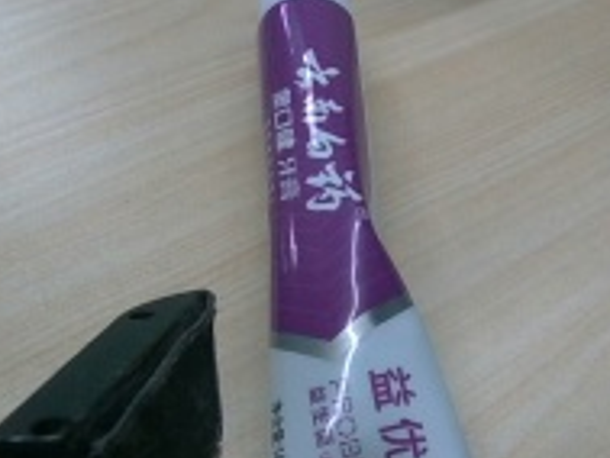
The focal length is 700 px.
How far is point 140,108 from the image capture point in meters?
0.226

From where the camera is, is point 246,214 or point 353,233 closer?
point 353,233

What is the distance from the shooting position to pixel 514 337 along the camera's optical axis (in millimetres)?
160

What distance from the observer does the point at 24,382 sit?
165 mm

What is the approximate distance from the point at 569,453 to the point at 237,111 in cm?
14.0

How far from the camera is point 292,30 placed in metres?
0.195

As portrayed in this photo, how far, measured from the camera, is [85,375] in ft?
0.256

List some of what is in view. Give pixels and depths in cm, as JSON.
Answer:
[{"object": "purple toothpaste tube", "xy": [346, 359], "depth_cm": 13.4}]

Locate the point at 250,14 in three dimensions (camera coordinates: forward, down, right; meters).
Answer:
(0.257, -0.075, -0.018)

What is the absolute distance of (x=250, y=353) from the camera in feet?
0.540

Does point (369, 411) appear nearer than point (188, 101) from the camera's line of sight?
Yes

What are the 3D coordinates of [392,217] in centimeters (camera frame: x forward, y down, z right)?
(18.9, -0.3, 2.4)

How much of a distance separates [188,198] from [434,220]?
0.067 meters

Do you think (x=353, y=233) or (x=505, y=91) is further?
(x=505, y=91)

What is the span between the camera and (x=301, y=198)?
0.524 feet

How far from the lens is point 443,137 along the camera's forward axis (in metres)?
0.209

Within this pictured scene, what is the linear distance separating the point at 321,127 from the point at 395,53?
80mm
